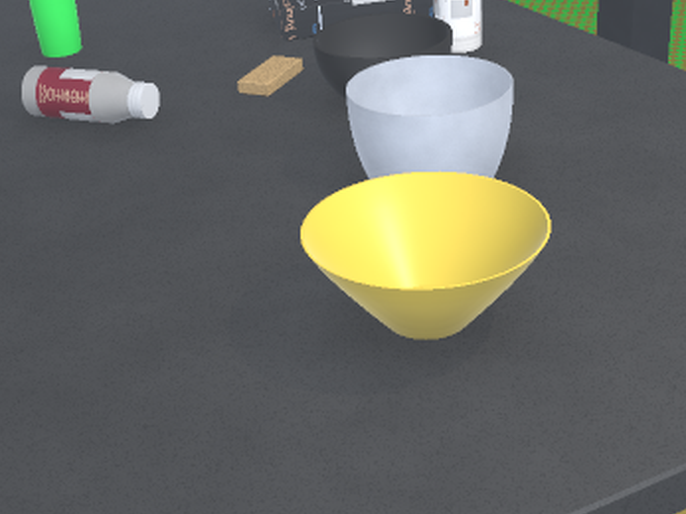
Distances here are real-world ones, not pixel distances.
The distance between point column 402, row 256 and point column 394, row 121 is 11 cm.
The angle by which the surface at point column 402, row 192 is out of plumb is 33 degrees.
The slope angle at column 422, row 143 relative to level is 85 degrees.
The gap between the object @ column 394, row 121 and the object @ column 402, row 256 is 7 cm.
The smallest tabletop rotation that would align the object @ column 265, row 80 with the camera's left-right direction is 64 degrees.
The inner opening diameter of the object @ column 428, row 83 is 12 cm.
